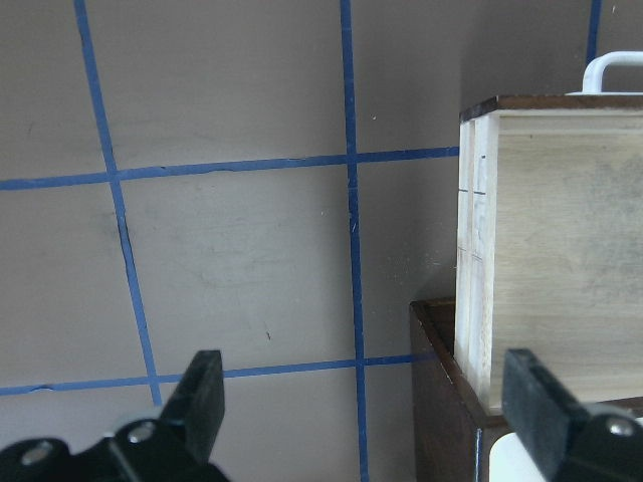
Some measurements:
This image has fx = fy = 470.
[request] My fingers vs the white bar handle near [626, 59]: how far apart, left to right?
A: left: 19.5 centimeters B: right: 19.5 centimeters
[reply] B
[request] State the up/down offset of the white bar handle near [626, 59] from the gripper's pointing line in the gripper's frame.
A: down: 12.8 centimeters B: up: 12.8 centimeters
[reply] B
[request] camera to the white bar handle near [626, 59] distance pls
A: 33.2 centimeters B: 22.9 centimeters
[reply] A
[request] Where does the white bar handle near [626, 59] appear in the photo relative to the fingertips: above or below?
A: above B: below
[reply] A
